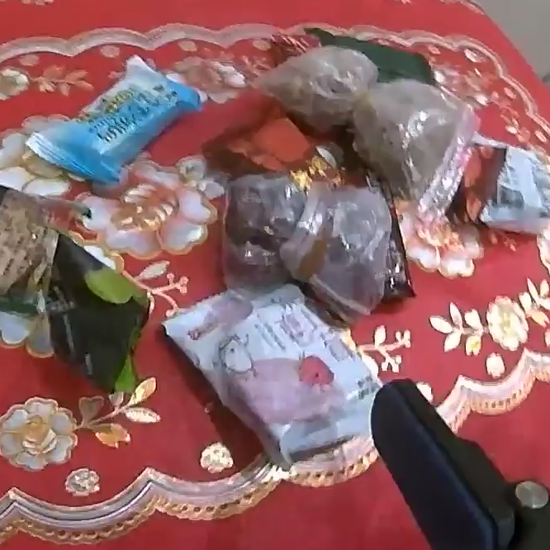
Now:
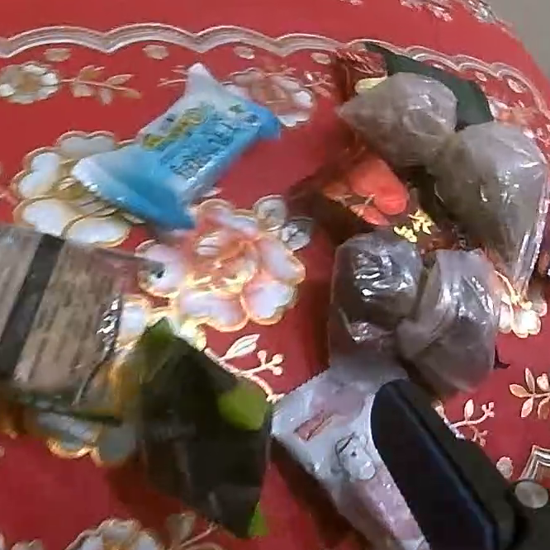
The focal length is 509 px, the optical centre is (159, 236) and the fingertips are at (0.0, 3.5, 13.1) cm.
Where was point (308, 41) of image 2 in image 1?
[250, 31]
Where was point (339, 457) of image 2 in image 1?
[220, 353]
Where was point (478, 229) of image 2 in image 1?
[387, 174]
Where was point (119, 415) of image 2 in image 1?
[35, 307]
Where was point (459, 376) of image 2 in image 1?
[350, 297]
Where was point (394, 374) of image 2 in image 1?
[286, 291]
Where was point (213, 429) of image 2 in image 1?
[85, 301]
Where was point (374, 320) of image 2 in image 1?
[260, 243]
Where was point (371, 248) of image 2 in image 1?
[254, 183]
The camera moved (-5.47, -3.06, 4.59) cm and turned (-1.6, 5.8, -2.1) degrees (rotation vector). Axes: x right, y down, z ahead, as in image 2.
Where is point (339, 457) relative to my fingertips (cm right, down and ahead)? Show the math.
Same point in image 1: (220, 353)
Lens distortion: too large to triangulate
Depth by eye ≈ 14.3 cm
Right of the camera ≈ 5.7 cm
Down from the camera ≈ 7.0 cm
Offset = (right, down, depth) − fingertips = (5.7, 7.0, 14.3) − (0.0, 3.5, 13.1) = (5.7, 3.5, 1.2) cm
Between the fingers? no
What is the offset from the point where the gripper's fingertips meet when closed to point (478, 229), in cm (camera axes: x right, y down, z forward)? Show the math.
Same point in image 1: (387, 174)
Lens distortion: too large to triangulate
Depth by eye ≈ 19.1 cm
Right of the camera ≈ 14.0 cm
Down from the camera ≈ -0.3 cm
Offset = (right, down, depth) − fingertips = (14.0, -0.3, 19.1) − (0.0, 3.5, 13.1) = (14.0, -3.8, 6.0) cm
Between the fingers? no
